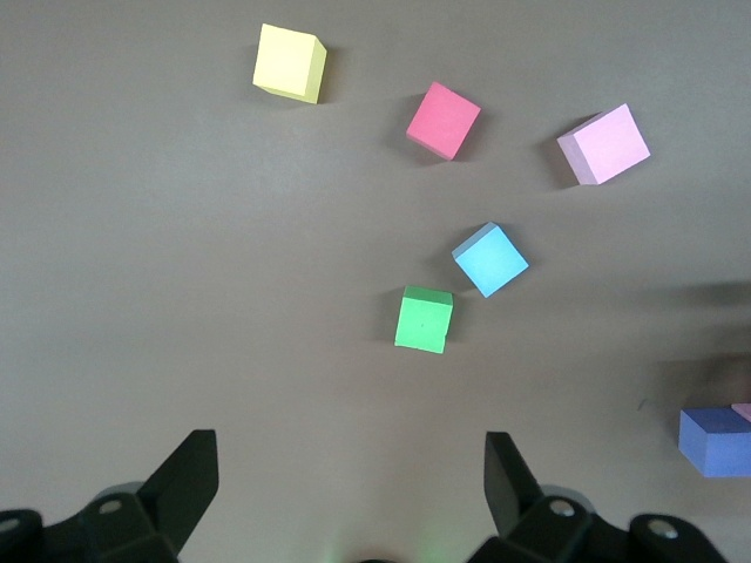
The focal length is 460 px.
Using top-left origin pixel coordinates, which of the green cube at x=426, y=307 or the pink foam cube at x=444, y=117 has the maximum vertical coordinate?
the green cube

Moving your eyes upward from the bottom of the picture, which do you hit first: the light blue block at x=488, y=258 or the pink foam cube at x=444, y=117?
the light blue block

